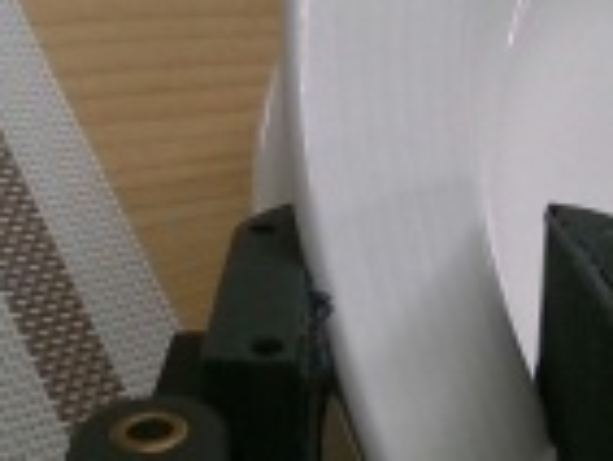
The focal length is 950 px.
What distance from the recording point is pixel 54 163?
0.547 feet

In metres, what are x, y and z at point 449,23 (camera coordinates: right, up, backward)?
(0.017, 0.025, -0.112)

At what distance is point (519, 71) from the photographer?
0.160 m

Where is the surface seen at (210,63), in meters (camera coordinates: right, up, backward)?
(-0.020, 0.036, -0.203)

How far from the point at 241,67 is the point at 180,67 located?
0.61 inches

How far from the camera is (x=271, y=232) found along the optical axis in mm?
96

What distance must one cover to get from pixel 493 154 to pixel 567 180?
0.026m

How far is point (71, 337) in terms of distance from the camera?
0.148 m

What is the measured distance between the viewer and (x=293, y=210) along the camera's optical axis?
0.090 meters

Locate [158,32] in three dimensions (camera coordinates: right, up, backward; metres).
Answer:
(-0.031, 0.042, -0.201)

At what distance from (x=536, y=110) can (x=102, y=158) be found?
0.078m

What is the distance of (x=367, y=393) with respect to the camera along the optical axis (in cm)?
8.5

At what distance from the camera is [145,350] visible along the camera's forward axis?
153 millimetres

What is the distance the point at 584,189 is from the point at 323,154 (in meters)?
0.090

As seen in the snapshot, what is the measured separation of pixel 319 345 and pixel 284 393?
0.011 metres

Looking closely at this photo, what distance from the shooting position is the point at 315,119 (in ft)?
0.299

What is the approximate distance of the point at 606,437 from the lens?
81mm

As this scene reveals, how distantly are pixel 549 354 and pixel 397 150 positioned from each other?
26 millimetres
